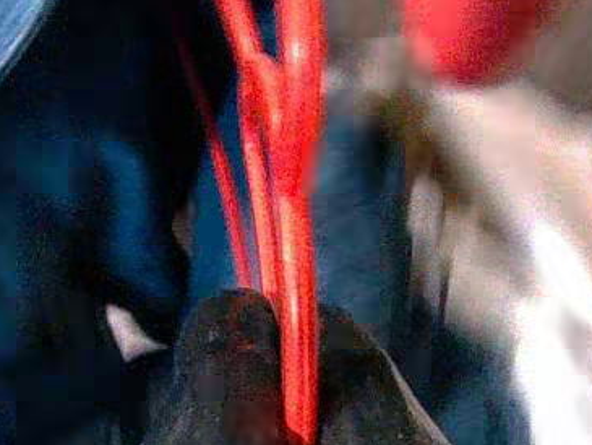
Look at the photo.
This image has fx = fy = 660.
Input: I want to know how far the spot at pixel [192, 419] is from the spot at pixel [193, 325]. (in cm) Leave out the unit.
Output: 1.6
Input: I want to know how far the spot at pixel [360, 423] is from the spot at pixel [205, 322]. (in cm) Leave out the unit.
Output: 2.2
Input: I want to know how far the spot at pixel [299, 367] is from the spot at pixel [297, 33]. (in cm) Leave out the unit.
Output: 3.3
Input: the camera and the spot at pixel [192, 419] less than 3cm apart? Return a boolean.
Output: false
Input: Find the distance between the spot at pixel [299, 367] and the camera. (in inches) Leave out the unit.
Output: 2.7
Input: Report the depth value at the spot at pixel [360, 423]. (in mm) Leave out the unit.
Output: 65
